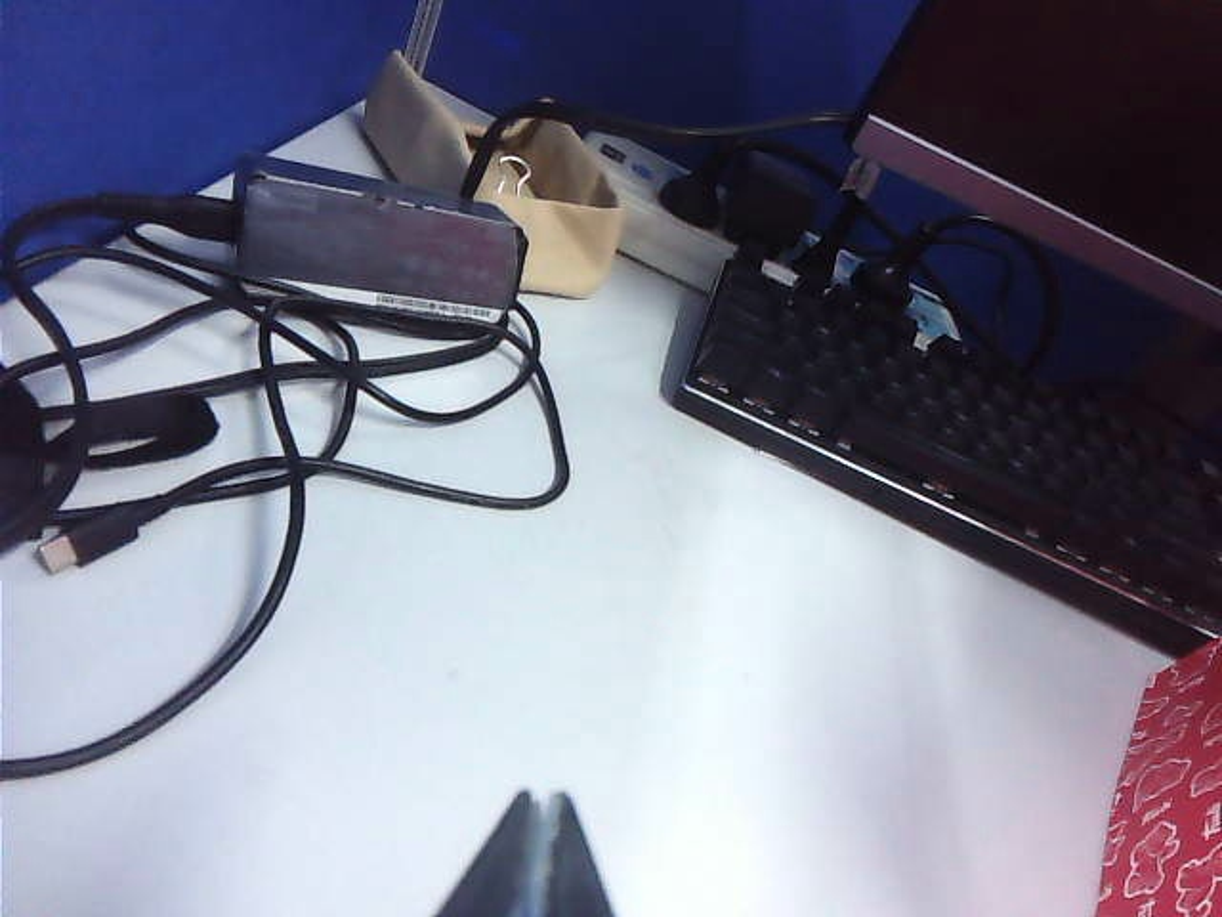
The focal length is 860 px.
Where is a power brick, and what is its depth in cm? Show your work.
Location: (373, 247)
Edge pixels: (239, 216), (520, 272)
Span in the image = sqrt((520 - 239)^2 + (272 - 216)^2) = 287 px
Real span ≈ 10.9 cm
Distance = focal length * real span / span in the image = 860 * 10.9 / 287 = 32.7 cm
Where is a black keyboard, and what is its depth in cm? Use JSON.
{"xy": [955, 430], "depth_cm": 43.6}
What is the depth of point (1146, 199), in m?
0.378
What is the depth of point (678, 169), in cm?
56.4
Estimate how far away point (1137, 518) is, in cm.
44.4
